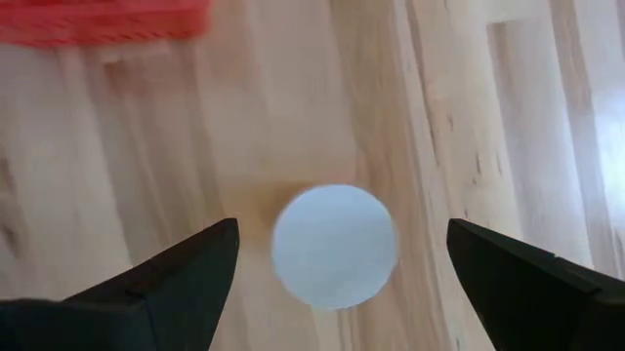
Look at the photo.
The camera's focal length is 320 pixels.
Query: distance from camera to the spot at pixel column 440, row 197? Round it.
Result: 19 centimeters
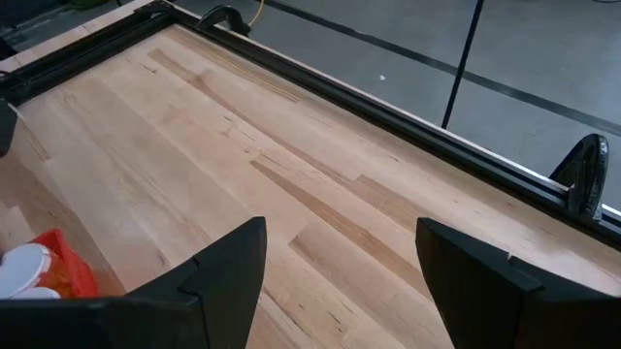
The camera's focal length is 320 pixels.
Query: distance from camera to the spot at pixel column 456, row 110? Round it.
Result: 168 centimeters
